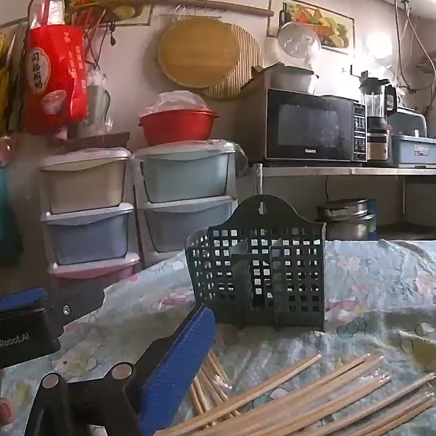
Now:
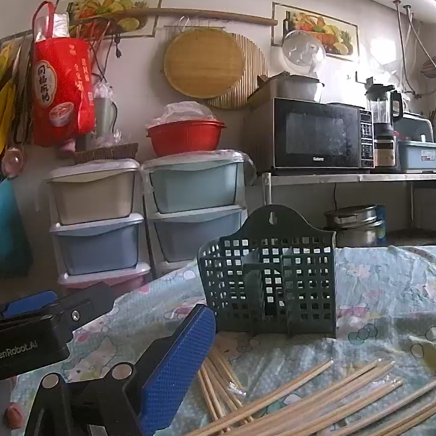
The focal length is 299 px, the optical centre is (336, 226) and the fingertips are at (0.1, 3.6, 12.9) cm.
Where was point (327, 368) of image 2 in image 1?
[314, 361]
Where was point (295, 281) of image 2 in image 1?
[284, 272]
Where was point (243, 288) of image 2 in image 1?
[231, 279]
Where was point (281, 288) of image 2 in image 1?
[270, 280]
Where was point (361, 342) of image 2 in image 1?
[350, 336]
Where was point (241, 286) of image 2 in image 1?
[229, 276]
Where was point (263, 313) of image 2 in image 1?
[251, 304]
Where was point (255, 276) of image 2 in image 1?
[243, 267]
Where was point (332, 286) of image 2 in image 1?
[321, 278]
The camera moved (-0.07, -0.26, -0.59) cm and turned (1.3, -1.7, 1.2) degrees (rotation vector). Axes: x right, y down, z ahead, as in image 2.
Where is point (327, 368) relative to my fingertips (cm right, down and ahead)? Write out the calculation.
Match in image 1: (314, 361)
Lens distortion: too large to triangulate
Depth by eye ≈ 28.4 cm
Right of the camera ≈ -1.0 cm
Down from the camera ≈ 14.6 cm
Offset = (right, down, depth) − fingertips = (-1.0, 14.6, 28.4) − (0.1, 3.6, 12.9) = (-1.1, 11.0, 15.5) cm
Between the fingers? no
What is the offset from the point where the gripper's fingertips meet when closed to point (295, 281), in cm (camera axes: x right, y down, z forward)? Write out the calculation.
Match in image 1: (284, 272)
Lens distortion: small
Corrected for the turn = (284, 272) rotated by (-1.3, 1.7, -1.2) degrees = (294, 280)
Parallax in x = 294 − 295 = -1 px, too small to triangulate
Depth by eye ≈ 34.8 cm
Right of the camera = (x − centre x) × depth ÷ focal length = (295 − 336) × 34.8 ÷ 299 = -4.8 cm
Down from the camera = (y − centre y) × depth ÷ focal length = (281 − 226) × 34.8 ÷ 299 = 6.4 cm
Offset = (right, down, depth) − fingertips = (-4.8, 6.4, 34.8) − (0.1, 3.6, 12.9) = (-4.9, 2.8, 21.9) cm
Between the fingers? no
